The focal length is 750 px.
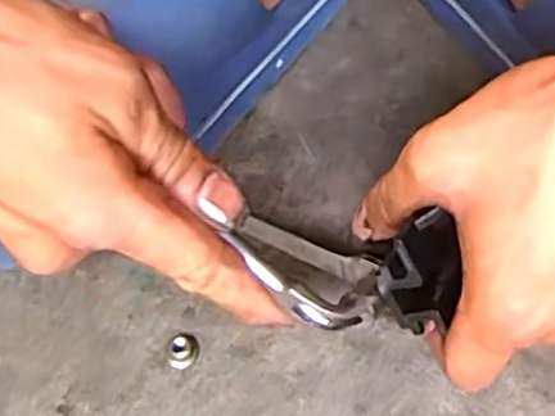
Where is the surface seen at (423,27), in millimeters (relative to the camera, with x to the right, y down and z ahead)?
(78, -97, 401)

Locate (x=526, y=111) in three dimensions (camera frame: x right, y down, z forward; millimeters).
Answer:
(79, -31, 235)

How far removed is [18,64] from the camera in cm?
21.5

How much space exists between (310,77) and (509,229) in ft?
0.591

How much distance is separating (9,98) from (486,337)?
6.41 inches

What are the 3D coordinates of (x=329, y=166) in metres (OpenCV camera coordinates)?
(0.025, -0.020, 0.357)

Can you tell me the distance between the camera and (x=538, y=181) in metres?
0.230

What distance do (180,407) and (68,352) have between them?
0.177 ft

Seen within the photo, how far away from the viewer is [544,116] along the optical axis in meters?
0.232

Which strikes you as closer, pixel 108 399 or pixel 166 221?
pixel 166 221

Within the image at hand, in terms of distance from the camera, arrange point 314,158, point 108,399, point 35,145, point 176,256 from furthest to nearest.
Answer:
point 314,158
point 108,399
point 176,256
point 35,145

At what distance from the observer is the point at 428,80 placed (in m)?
0.385

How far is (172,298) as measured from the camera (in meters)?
0.326

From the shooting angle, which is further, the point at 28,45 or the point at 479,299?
the point at 479,299

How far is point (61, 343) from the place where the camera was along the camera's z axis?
0.318 metres

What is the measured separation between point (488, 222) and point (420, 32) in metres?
0.190

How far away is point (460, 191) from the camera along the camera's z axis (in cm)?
24.2

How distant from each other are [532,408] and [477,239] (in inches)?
3.56

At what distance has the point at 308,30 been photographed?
39.6 cm

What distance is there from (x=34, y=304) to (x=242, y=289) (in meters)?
0.119

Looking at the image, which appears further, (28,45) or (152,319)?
(152,319)

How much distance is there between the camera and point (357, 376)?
0.990ft

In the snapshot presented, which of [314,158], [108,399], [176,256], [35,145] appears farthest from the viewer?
[314,158]
